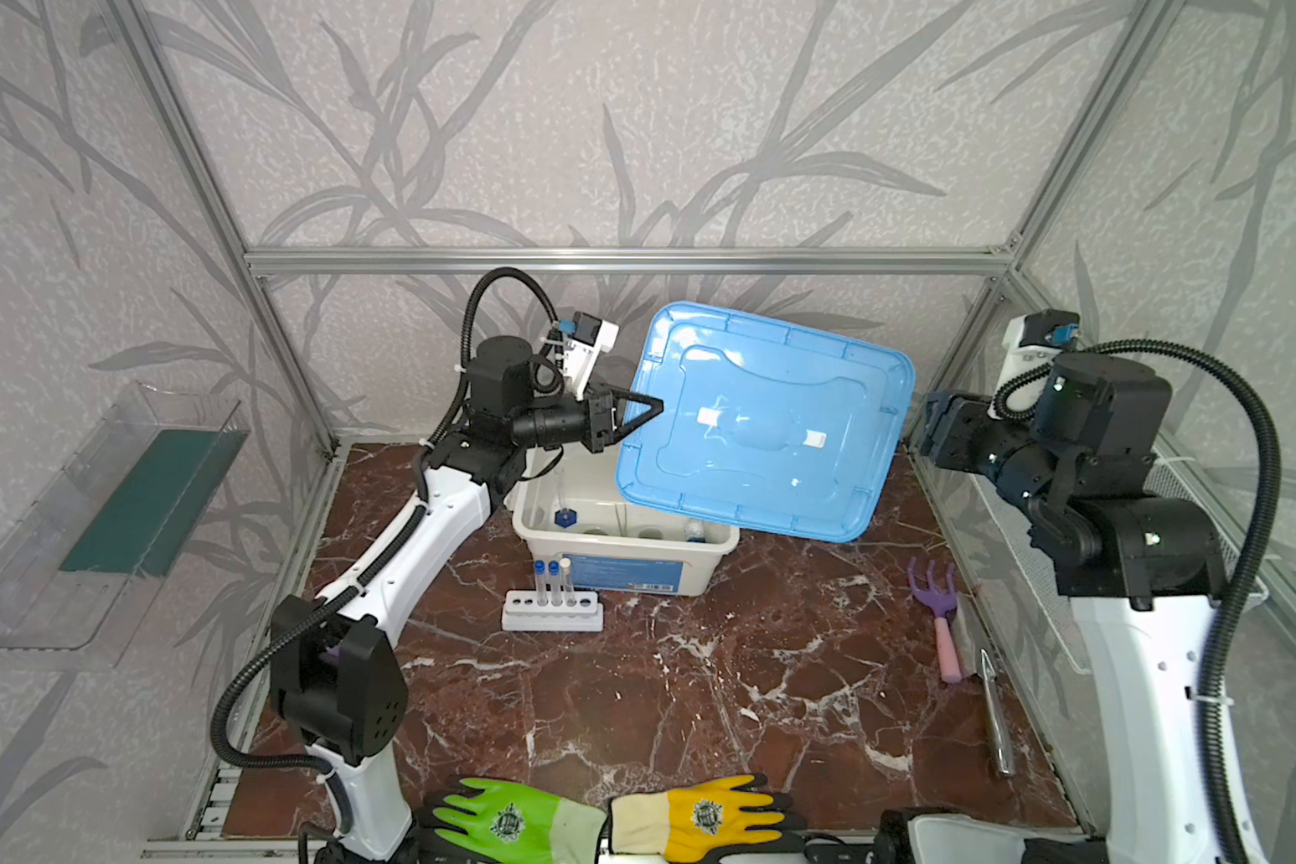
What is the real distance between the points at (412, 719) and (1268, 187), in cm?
117.5
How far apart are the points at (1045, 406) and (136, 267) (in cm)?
99.1
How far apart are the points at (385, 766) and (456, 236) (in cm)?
76.3
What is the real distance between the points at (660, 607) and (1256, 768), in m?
0.695
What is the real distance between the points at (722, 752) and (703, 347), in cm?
55.4
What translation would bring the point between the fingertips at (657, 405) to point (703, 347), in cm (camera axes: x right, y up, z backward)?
5.2, 6.5, 1.5
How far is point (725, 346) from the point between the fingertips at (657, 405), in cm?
10.3
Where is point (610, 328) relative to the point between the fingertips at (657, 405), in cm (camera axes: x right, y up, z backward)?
-5.7, 7.6, 5.9
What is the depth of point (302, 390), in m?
1.151
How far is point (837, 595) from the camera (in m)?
1.028
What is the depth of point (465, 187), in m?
0.905
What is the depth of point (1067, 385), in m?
0.433
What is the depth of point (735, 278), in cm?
102.9
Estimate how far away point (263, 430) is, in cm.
107.7
